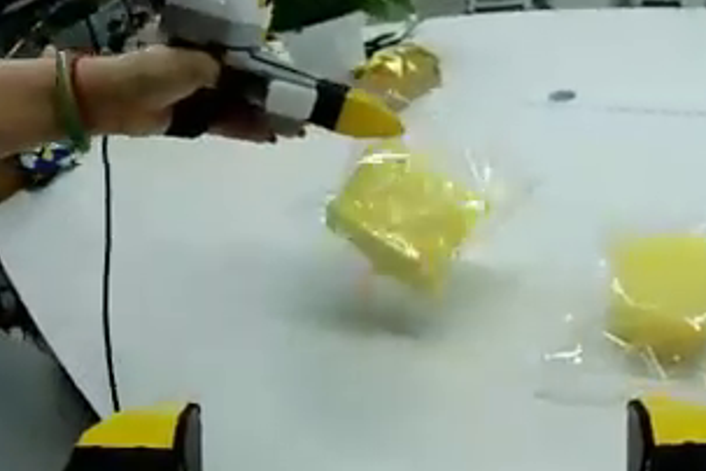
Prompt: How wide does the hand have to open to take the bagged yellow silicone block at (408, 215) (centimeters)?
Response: 9.6cm

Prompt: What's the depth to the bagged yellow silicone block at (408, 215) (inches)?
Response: 13.3in or so.

